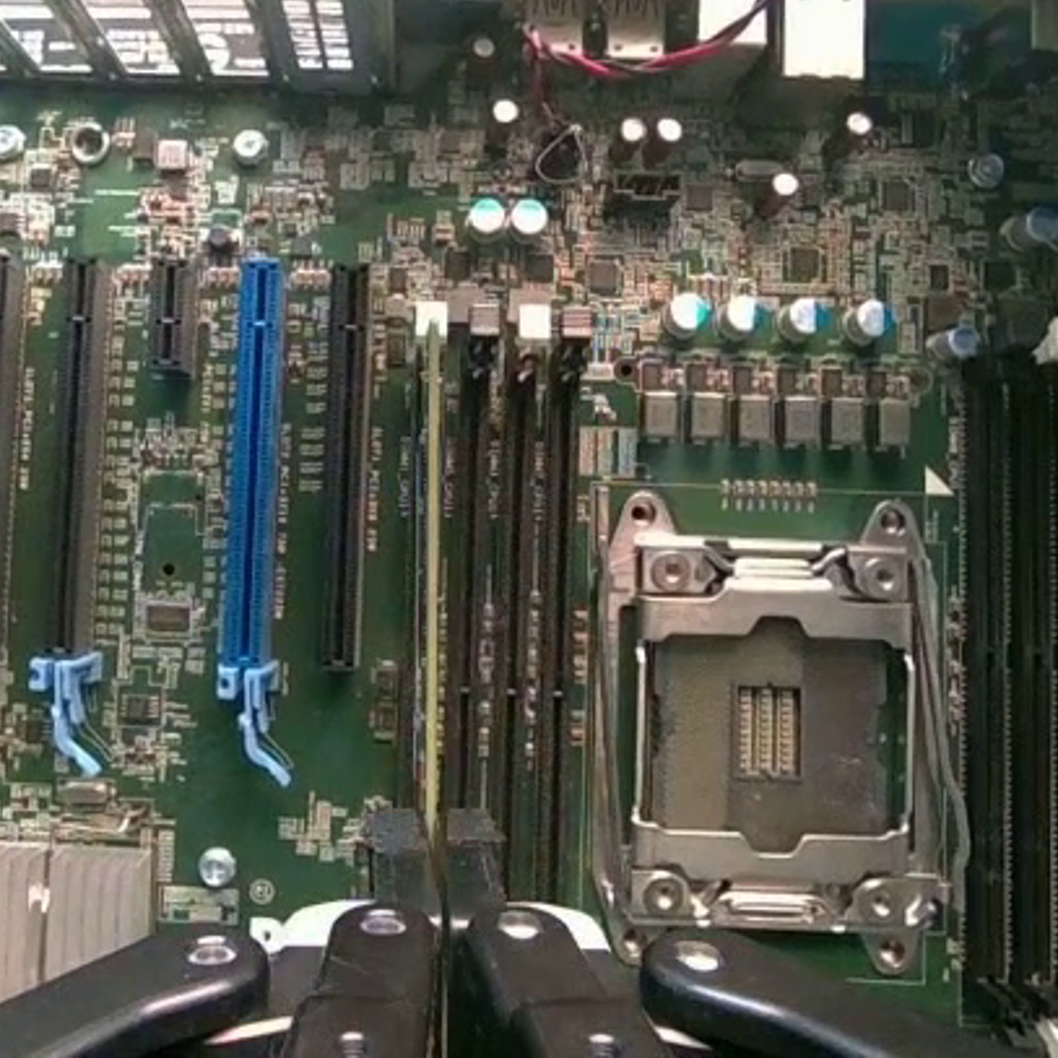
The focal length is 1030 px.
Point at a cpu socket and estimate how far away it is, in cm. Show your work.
Location: (775, 705)
Opposite edges: (770, 541), (770, 929)
Span in pixels = 929 - 541 = 388 px
Physical span: about 8.4 cm
Depth = focal length * physical span / span in pixels = 1030 * 8.4 / 388 = 22.3 cm
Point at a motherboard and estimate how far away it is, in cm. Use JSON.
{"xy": [271, 471], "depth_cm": 22.9}
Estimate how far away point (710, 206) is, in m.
0.24
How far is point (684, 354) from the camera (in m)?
0.23
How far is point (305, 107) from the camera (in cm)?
24.2
